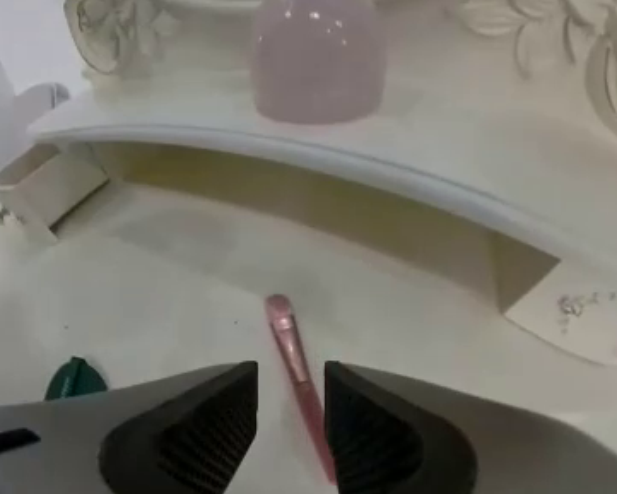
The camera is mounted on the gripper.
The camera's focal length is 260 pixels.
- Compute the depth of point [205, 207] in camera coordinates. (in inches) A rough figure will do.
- 9 inches
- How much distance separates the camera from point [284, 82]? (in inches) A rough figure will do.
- 5 inches
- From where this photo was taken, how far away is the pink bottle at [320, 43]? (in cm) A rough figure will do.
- 10 centimetres
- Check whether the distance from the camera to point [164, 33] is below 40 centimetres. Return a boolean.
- True
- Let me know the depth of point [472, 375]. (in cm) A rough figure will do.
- 13 centimetres
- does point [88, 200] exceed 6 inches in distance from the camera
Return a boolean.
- True
